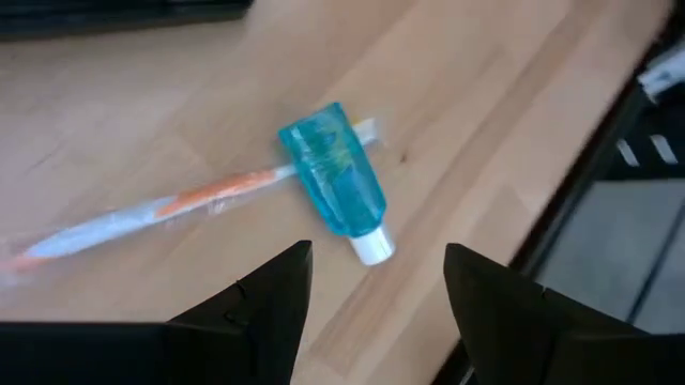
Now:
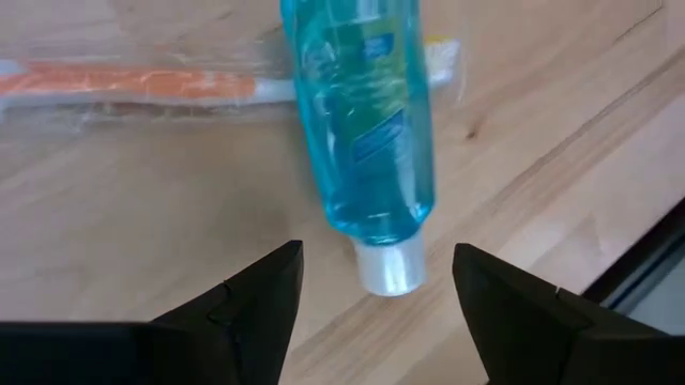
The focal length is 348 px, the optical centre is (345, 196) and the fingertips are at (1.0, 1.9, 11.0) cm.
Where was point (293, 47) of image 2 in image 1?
[289, 148]
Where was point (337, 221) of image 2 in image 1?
[337, 230]
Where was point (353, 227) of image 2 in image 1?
[346, 230]
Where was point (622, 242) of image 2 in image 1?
[539, 195]
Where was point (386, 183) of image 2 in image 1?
[355, 201]
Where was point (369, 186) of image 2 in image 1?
[347, 206]
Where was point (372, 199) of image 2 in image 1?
[350, 212]
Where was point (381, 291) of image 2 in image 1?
[372, 261]
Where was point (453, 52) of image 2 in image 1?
[371, 124]
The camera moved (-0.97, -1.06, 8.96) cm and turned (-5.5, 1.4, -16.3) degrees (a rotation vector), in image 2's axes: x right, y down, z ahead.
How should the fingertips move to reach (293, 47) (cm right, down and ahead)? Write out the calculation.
Same point in image 1: (289, 148)
Lens distortion: small
Without the rotation = (289, 148) rotated by (5.5, -1.4, 16.3) degrees = (300, 98)
Disparity in y = 98 - 47 = 51 px
Pixels from centre = 98 - 196 = -98 px
Depth = (focal length · move down - pixels from centre · move ahead) / disparity = (348 · (-1.06) - (-98) · 8.96) / 51 = (-368.88 - (-878.08)) / 51 = 509.2 / 51 = 10.0 cm
Right of the camera = (x - centre x) · depth / focal length = (293 - 345) · 10.0 / 348 = -1.5 cm
Down from the camera = (y - centre y) · depth / focal length = (47 - 196) · 10.0 / 348 = -4.3 cm
Offset = (right, down, depth) - fingertips = (-1.5, -4.3, 10.0) - (1.0, 1.9, 11.0) = (-2.5, -6.2, -1.0) cm
Would the fingertips close on that exact spot? no
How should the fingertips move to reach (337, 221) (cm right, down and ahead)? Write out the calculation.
Same point in image 1: (337, 230)
Lens distortion: small
Without the rotation = (337, 230) rotated by (5.5, -1.4, 16.3) degrees = (324, 192)
Disparity in y = 192 - 221 = -29 px
Pixels from centre = 192 - 196 = -4 px
Depth = (focal length · move down - pixels from centre · move ahead) / disparity = (348 · (-1.06) - (-4) · 8.96) / (-29) = (-368.88 - (-35.84)) / (-29) = -333.04 / (-29) = 11.5 cm
Right of the camera = (x - centre x) · depth / focal length = (337 - 345) · 11.5 / 348 = -0.3 cm
Down from the camera = (y - centre y) · depth / focal length = (221 - 196) · 11.5 / 348 = 0.8 cm
Offset = (right, down, depth) - fingertips = (-0.3, 0.8, 11.5) - (1.0, 1.9, 11.0) = (-1.3, -1.1, 0.5) cm
Would the fingertips close on that exact spot? maybe
